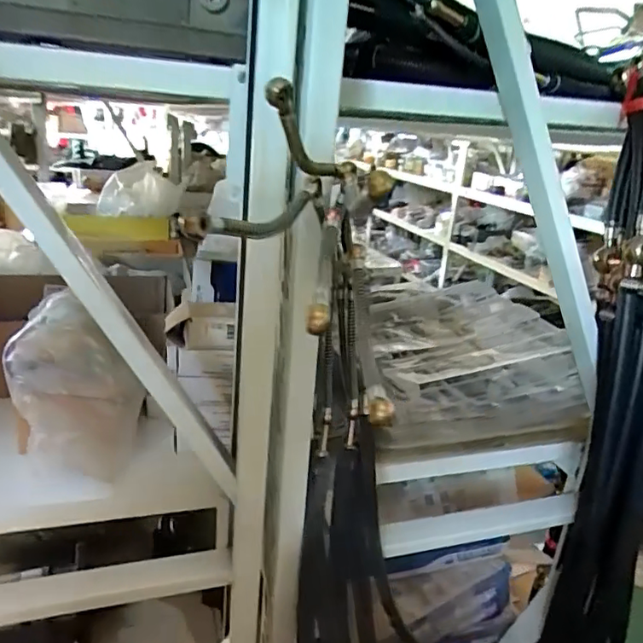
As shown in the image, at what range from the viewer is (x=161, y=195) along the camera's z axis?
1.182m

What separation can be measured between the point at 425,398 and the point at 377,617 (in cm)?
27.9

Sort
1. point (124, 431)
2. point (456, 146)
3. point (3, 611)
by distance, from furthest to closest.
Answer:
point (456, 146) → point (124, 431) → point (3, 611)

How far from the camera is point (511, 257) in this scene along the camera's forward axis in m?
2.709

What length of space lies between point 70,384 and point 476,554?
0.566m

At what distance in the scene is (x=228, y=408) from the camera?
1.820 feet

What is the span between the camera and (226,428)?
1.832 ft

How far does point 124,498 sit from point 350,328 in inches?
10.08

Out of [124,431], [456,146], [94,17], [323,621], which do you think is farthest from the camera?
[456,146]

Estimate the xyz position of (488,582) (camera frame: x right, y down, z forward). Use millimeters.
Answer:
(217, 339, 718)

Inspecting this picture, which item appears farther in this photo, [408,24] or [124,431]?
[124,431]

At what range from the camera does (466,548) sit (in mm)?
746

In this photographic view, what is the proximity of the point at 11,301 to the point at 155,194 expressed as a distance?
18.72 inches

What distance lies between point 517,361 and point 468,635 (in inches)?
15.29

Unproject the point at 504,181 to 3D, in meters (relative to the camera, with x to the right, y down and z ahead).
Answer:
(0.865, -0.663, 2.607)

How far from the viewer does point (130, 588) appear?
47.9 centimetres

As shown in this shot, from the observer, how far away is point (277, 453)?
1.619ft

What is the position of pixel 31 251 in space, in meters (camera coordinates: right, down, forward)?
(-0.437, -0.106, 0.832)

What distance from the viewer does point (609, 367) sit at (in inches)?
19.54

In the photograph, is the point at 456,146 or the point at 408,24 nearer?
the point at 408,24

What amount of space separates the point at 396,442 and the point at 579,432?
0.231m

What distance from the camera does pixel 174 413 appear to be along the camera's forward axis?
0.432 meters

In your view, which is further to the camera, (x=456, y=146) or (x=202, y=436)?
(x=456, y=146)
